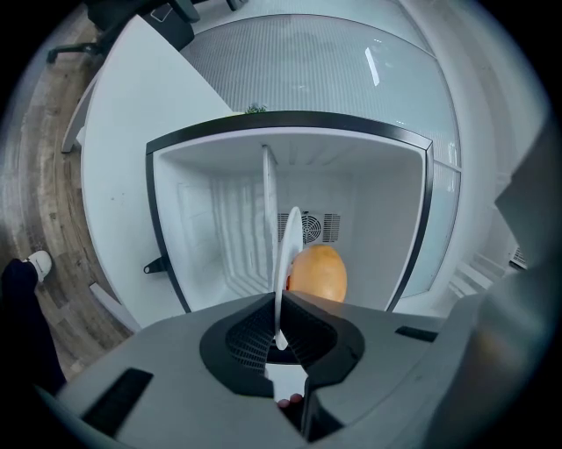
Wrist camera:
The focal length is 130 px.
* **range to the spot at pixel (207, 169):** 0.261 m.
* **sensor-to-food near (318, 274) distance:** 0.113 m.
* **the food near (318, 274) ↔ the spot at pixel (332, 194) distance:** 0.277 m.
